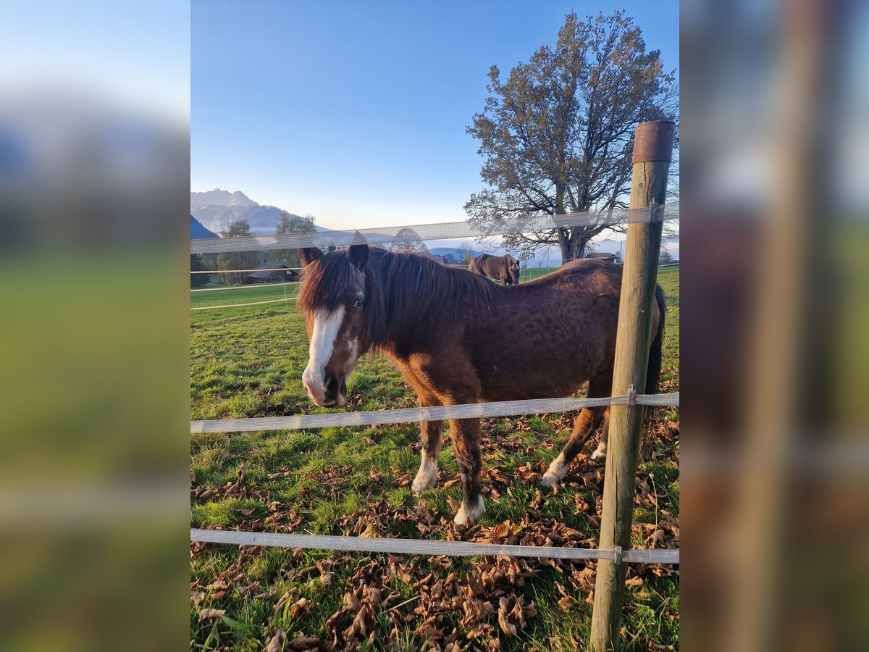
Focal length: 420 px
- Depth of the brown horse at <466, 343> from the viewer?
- Looks like 176.2 centimeters.
